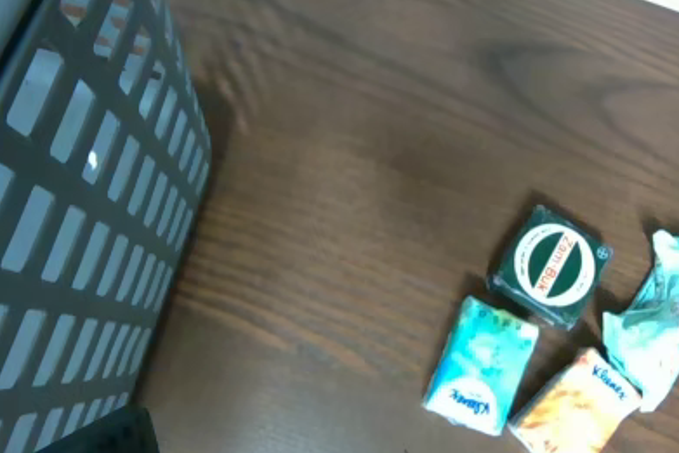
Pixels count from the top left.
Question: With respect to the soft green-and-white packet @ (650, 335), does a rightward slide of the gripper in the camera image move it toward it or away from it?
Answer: toward it

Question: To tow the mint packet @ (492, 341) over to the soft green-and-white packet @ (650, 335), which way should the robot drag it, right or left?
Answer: right

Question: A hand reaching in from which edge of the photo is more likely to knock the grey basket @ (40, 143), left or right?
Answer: left

